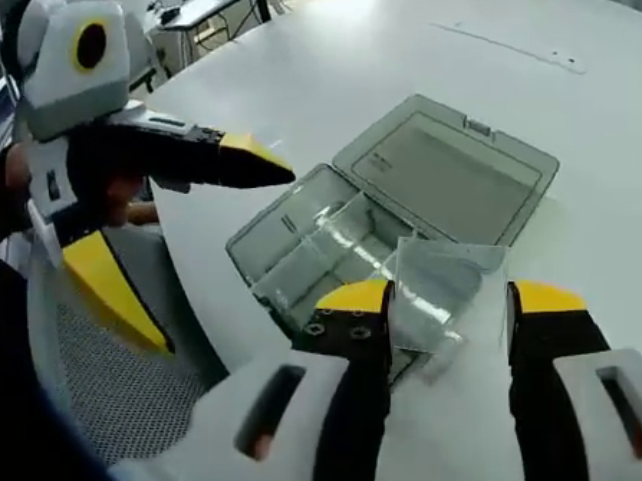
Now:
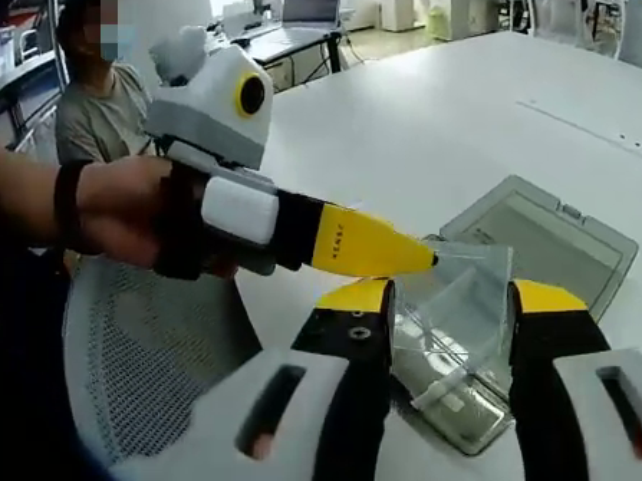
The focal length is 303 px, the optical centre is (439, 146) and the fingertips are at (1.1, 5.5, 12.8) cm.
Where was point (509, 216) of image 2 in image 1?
[413, 138]
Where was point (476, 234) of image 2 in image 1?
[373, 160]
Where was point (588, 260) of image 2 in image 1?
[504, 181]
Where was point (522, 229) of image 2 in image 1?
[427, 151]
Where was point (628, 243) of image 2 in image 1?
[547, 160]
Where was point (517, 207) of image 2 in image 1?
[426, 129]
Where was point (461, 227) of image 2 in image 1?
[357, 154]
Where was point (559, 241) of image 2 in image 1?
[472, 163]
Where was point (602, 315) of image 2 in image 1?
[516, 236]
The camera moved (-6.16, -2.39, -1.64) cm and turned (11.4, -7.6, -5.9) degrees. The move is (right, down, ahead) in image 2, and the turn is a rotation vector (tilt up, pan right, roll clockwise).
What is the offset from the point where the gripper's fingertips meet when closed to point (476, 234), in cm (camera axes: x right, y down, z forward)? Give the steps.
Match in image 1: (373, 160)
Lens distortion: small
Corrected for the turn = (373, 160) rotated by (-11.4, 7.6, 5.9) degrees = (409, 216)
Parallax in x = 409 - 476 = -67 px
Pixels from centre = 409 - 439 = -30 px
Depth = (focal length * move right - pixels from centre * move ahead) / parallax = (303 * (-6.16) - (-30) * (-1.64)) / (-67) = (-1866.48 - 49.2) / (-67) = -1915.68 / (-67) = 28.6 cm
Right of the camera ≈ 3.6 cm
Down from the camera ≈ 8.6 cm
From the fingertips = (right, down, depth) - fingertips = (3.6, 8.6, 28.6) - (1.1, 5.5, 12.8) = (2.5, 3.1, 15.8) cm
Would the fingertips close on that exact spot? no
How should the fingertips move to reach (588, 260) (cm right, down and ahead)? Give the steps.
Match in image 1: (504, 181)
Lens distortion: too large to triangulate
Depth by eye ≈ 24.4 cm
Right of the camera ≈ 13.9 cm
Down from the camera ≈ 10.6 cm
From the fingertips = (right, down, depth) - fingertips = (13.9, 10.6, 24.4) - (1.1, 5.5, 12.8) = (12.8, 5.1, 11.6) cm
Would the fingertips close on that exact spot? no
